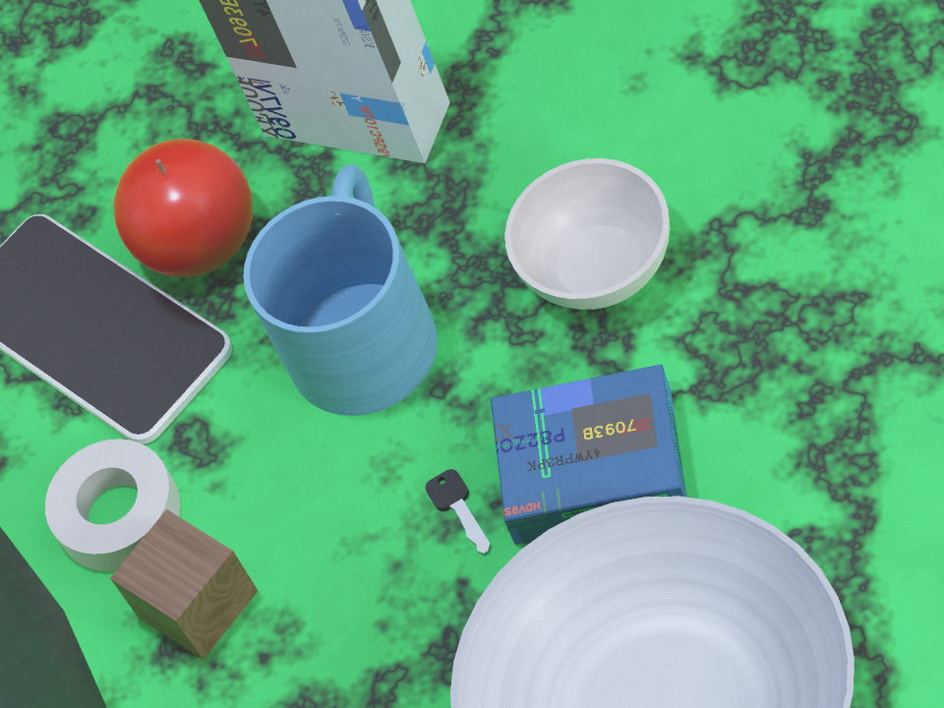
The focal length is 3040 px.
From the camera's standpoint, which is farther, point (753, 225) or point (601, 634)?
point (753, 225)

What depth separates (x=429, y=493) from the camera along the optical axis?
4.866 feet

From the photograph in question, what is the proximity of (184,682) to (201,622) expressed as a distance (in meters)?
0.03

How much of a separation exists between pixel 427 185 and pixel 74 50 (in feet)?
0.77

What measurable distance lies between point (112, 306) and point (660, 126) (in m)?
0.30

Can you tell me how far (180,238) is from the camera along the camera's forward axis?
1.54 metres

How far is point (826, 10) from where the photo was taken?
1.58 metres

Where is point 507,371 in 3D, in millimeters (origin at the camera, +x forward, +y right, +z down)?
(1513, 18, 9)

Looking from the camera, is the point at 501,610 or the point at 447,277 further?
the point at 447,277

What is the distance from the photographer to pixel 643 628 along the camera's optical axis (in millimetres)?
1419

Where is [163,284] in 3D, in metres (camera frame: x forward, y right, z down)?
(1.587, -0.161, -0.036)

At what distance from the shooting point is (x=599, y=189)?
1.53 metres

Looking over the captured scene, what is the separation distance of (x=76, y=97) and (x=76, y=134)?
0.03 m

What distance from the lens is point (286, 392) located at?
153.6cm

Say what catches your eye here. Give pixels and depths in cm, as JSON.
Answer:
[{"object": "bowl", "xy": [588, 233], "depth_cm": 154.0}]

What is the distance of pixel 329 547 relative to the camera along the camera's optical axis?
1.48 metres

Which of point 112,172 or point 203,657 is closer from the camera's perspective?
point 203,657

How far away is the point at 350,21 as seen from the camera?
1490 mm
